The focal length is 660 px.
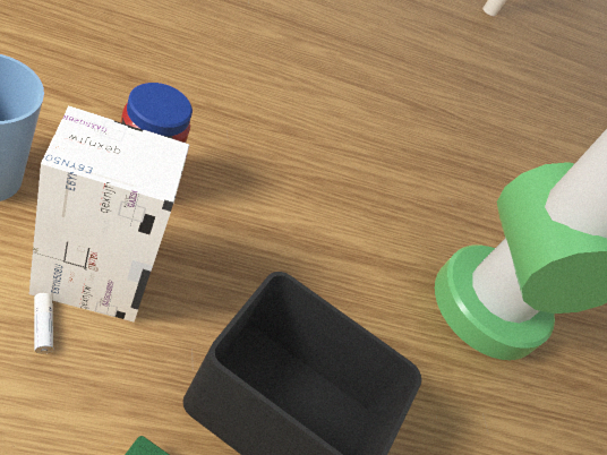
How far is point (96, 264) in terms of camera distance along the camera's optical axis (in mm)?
510

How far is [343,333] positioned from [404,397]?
7.2 cm

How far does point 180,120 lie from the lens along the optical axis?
0.586 meters

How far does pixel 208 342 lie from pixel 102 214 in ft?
0.572

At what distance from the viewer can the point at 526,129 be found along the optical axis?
101.1 cm

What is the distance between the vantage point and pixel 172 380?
0.549 meters

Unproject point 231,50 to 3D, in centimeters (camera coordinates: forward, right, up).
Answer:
(86.8, -9.5, 23.4)

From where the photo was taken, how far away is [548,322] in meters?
0.712

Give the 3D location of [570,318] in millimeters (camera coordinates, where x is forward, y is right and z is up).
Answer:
(782, 312, -107)

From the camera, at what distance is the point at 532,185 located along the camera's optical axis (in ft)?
2.096

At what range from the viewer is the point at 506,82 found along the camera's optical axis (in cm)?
108.2

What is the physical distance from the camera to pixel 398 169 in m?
0.839

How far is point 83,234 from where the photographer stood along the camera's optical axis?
484mm

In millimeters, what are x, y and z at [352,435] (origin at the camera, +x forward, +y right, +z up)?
(577, 43, -183)
